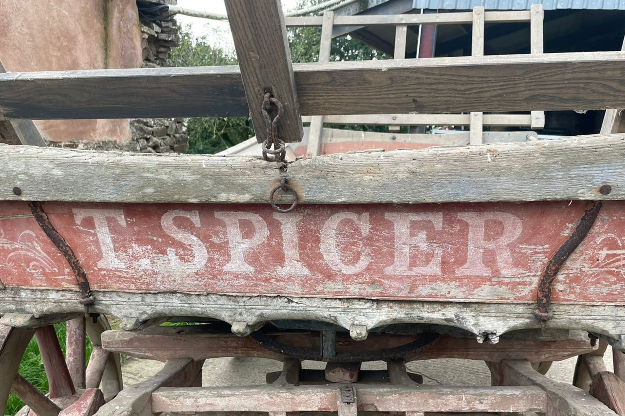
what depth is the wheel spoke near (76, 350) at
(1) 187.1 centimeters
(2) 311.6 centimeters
(1) 187.1 centimeters
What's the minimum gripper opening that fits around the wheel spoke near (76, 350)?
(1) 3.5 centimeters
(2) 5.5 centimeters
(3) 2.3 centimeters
(2) 5.5 centimeters
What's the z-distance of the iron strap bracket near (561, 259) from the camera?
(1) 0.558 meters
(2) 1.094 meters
(2) 1.094 meters
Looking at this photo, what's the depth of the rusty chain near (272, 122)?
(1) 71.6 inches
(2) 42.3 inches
(2) 42.3 inches
